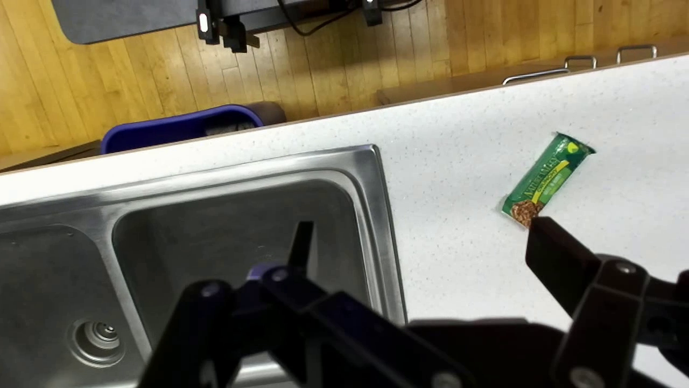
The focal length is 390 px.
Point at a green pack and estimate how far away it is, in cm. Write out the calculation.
Pixel: (548, 181)
Edges: (514, 220), (578, 140)
Size in pixels = sqrt((578 - 514)**2 + (220 - 140)**2) = 102 px
Physical size ~ 12.8 cm
Depth = focal length * physical size / size in pixels = 390 * 12.8 / 102 = 48.9 cm
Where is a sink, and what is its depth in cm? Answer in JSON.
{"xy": [379, 231], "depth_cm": 55.7}
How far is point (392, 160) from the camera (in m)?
0.529
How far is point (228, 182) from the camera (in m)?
0.537
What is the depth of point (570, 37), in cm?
131.2
